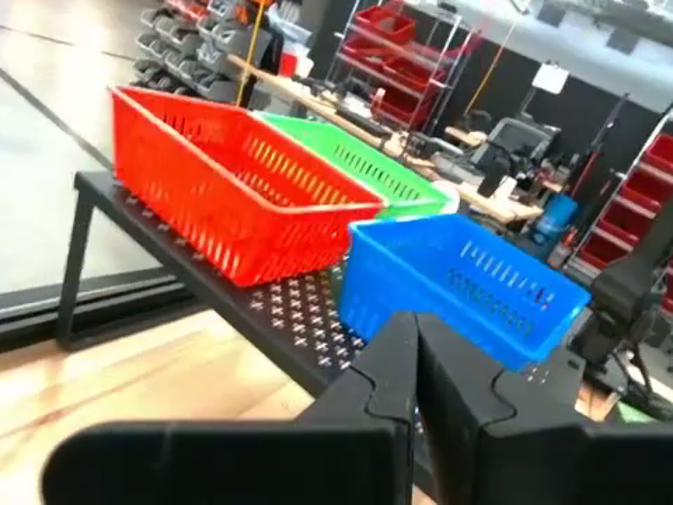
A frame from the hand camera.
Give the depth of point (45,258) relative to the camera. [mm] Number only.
1765
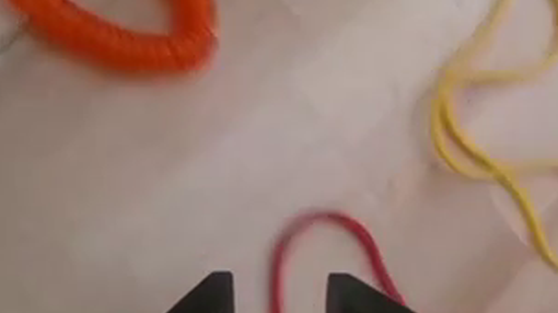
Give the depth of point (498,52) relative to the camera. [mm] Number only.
204
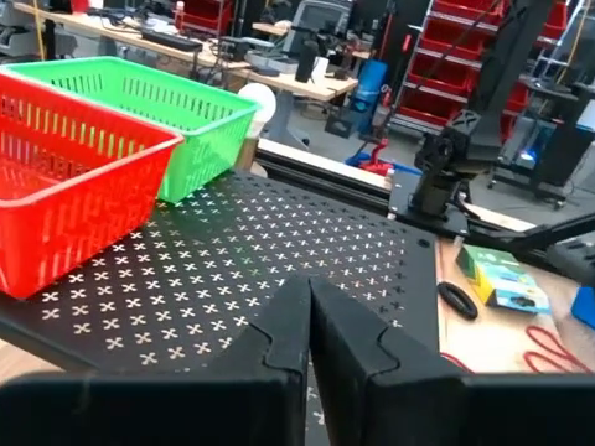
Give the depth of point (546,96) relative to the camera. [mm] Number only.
3421
